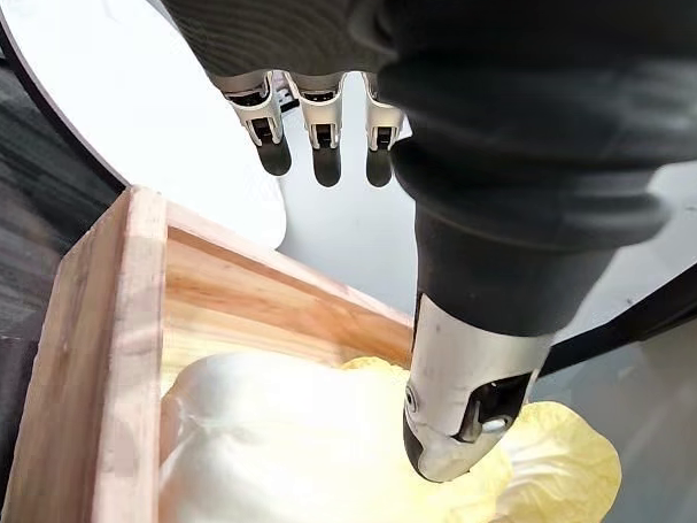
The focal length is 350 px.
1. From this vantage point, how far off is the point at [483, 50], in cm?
4.7 cm
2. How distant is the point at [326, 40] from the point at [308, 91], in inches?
2.9 in
